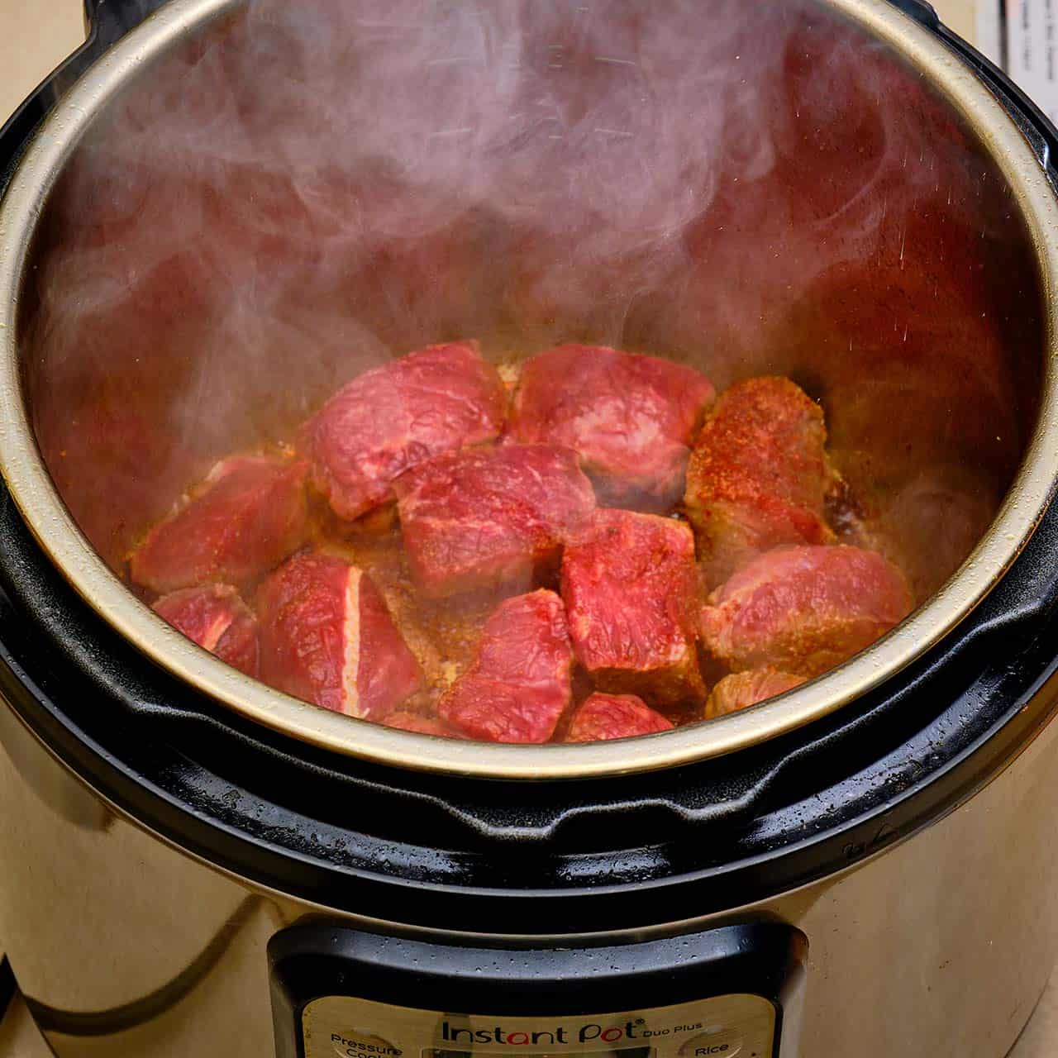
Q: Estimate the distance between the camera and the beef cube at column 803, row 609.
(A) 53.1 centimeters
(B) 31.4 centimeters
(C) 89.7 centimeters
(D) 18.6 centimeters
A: (A) 53.1 centimeters
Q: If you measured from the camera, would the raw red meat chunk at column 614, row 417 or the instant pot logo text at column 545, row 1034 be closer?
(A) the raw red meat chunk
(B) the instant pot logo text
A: (B) the instant pot logo text
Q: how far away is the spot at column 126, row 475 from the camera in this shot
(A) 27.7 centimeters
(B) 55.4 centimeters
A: (B) 55.4 centimeters
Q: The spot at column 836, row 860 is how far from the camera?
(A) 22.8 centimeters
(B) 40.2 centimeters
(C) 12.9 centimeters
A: (B) 40.2 centimeters
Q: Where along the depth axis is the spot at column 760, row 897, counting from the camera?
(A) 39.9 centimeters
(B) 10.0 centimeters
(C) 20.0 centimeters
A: (A) 39.9 centimeters
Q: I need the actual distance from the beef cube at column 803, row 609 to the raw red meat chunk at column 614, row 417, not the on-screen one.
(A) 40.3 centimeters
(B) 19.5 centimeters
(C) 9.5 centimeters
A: (C) 9.5 centimeters
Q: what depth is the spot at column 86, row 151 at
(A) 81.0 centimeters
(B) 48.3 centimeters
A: (B) 48.3 centimeters
